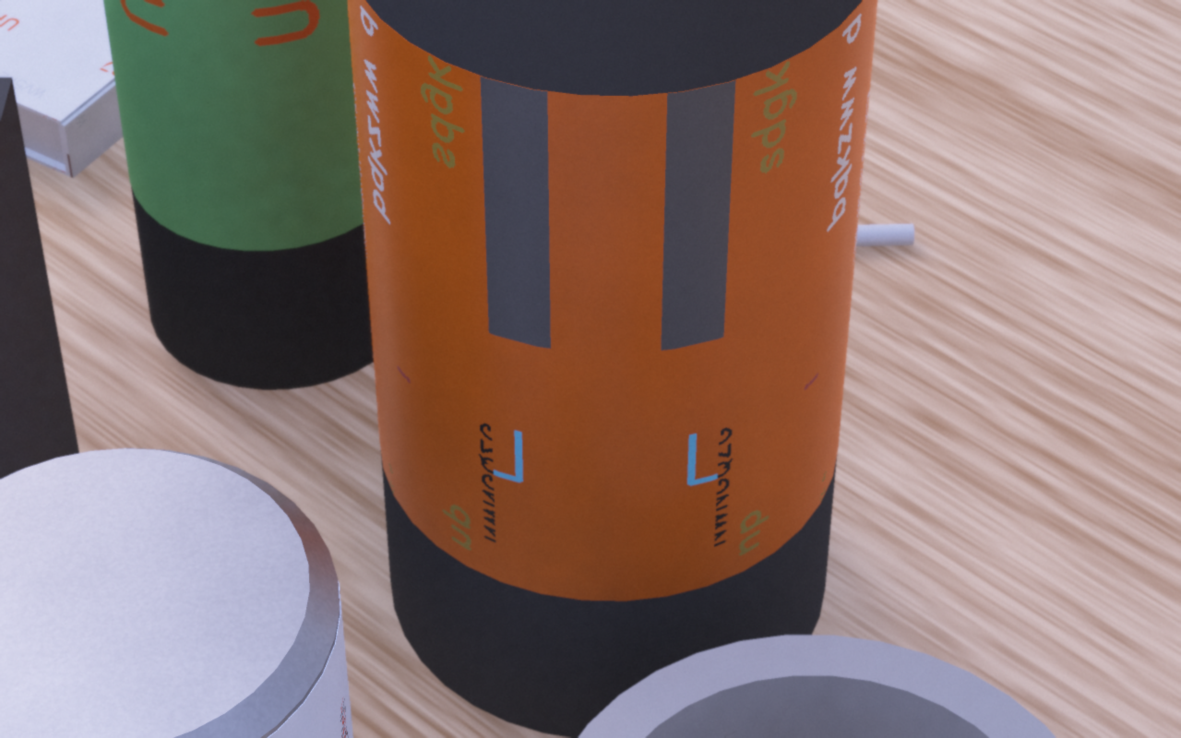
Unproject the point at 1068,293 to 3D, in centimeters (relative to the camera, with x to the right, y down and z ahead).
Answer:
(10.7, -1.7, 62.1)

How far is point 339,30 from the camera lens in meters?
0.541

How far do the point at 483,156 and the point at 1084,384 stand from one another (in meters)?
0.209

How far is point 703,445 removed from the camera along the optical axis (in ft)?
1.565

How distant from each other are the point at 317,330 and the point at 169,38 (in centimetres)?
8.0

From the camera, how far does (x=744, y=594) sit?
51.1 centimetres

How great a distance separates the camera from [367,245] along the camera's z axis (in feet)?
1.594

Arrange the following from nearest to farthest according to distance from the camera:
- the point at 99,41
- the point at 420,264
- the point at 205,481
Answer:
the point at 205,481, the point at 420,264, the point at 99,41

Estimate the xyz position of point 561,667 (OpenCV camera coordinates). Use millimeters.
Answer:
(-5, 56, 515)

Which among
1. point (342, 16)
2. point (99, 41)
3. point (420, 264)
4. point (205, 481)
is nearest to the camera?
point (205, 481)

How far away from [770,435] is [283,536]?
115 mm

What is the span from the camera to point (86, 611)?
0.389m

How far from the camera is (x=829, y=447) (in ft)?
1.682

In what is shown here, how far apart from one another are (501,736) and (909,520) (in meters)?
0.100

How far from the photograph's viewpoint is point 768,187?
443 mm

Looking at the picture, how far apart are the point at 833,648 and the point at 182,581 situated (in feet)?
0.443

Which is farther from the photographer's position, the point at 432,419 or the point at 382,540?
the point at 382,540

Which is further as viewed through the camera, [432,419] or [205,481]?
[432,419]

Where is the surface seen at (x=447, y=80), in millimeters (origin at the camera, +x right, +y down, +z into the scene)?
(-22, -45, 429)

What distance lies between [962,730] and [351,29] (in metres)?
0.157

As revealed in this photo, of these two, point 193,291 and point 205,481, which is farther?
point 193,291

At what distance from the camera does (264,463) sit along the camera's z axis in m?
0.582

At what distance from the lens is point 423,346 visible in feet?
1.563
